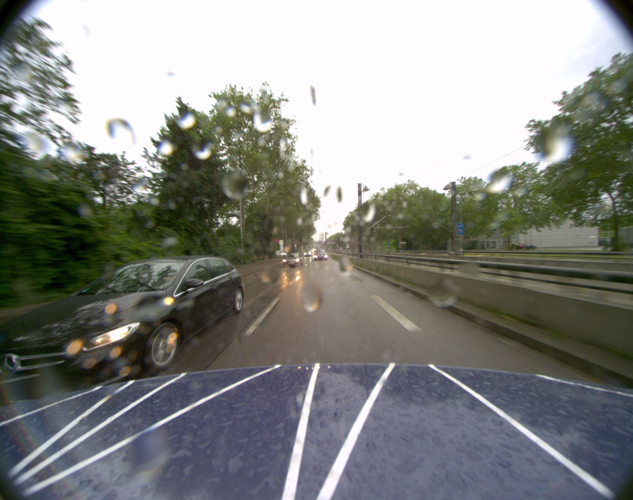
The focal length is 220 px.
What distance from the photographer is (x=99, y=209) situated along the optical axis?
874 centimetres

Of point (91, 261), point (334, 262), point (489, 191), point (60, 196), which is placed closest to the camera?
point (60, 196)

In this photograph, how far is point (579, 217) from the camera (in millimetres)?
30716

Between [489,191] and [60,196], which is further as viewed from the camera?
[489,191]

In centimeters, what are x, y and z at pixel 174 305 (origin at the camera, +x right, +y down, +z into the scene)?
(-219, 80, 339)

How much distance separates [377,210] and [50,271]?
2430 inches

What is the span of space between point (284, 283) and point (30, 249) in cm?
860

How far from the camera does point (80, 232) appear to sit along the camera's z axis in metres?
7.76

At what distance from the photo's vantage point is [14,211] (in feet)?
21.2

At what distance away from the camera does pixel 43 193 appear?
7.02 metres

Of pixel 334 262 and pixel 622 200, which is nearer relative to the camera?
pixel 334 262

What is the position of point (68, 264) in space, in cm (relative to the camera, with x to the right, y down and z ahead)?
(-888, 43, 792)

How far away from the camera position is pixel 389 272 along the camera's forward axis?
35.5ft

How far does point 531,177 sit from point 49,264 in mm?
63699

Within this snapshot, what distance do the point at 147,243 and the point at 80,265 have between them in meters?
4.48

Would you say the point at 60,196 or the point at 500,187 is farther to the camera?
the point at 500,187

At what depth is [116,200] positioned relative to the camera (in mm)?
15782

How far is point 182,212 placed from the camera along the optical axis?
14594 millimetres

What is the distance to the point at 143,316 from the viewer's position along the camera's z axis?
2.82m

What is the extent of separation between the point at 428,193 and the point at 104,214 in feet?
221

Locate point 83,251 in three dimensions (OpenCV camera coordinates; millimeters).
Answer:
(-8875, -23, 8439)

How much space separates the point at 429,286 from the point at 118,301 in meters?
7.51

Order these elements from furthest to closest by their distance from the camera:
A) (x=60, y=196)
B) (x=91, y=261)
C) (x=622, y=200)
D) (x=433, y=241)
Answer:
(x=433, y=241)
(x=622, y=200)
(x=91, y=261)
(x=60, y=196)
